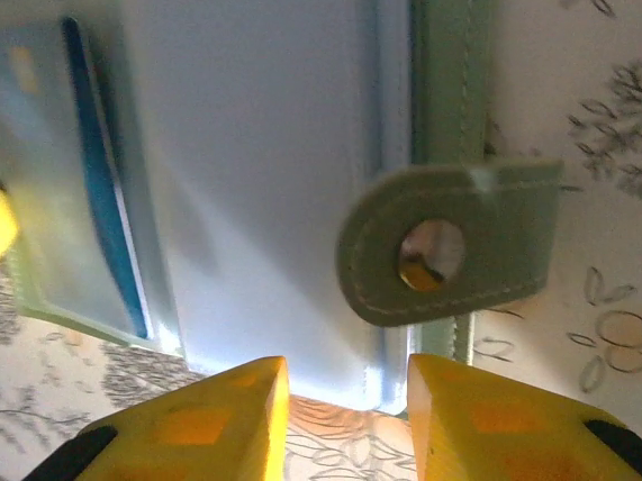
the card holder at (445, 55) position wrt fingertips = 18 mm right, 64 mm up, 15 mm forward
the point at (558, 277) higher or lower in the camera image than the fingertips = higher
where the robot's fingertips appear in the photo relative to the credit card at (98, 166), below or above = below
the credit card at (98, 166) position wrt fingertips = 66 mm left, 33 mm up, 41 mm forward
